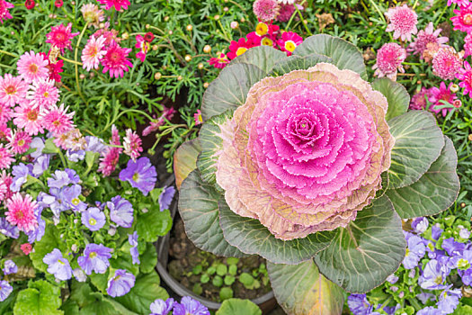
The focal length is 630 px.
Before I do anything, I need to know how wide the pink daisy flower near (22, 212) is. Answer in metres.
~0.046 meters.
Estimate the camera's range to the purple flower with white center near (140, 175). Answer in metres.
~0.830 meters.
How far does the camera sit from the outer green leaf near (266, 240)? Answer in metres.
~0.602 meters.
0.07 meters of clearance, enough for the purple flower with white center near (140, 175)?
Yes.
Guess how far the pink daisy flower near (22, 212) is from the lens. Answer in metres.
~0.732 meters.
